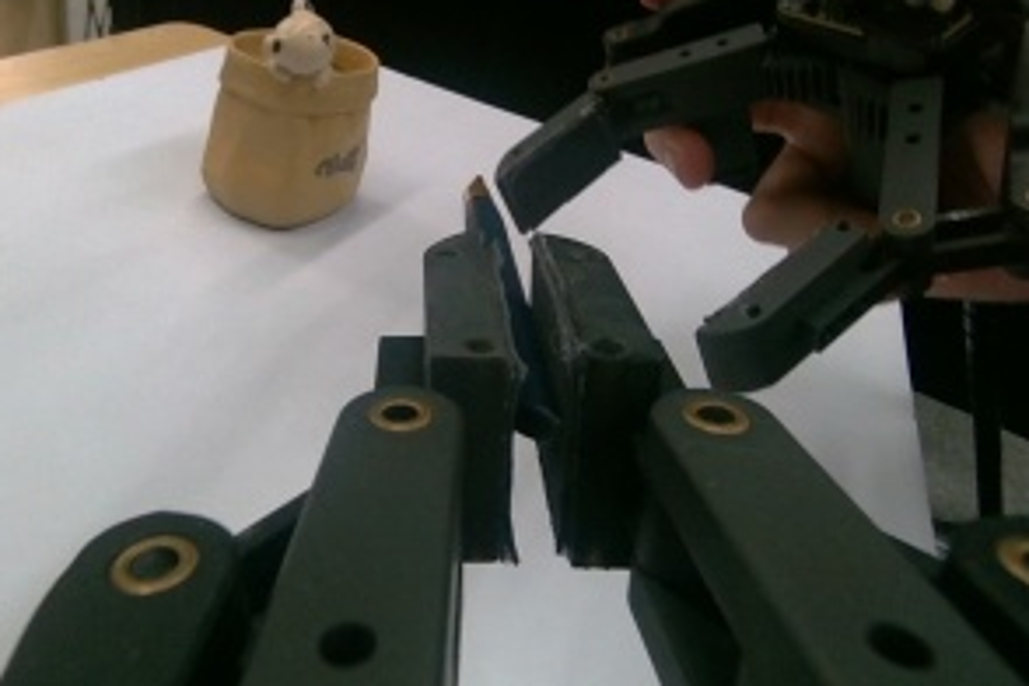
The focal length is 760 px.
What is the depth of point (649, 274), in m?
0.412
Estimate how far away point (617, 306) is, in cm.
9.1
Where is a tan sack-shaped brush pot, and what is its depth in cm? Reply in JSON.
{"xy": [288, 134], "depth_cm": 34.8}
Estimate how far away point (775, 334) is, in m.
0.164
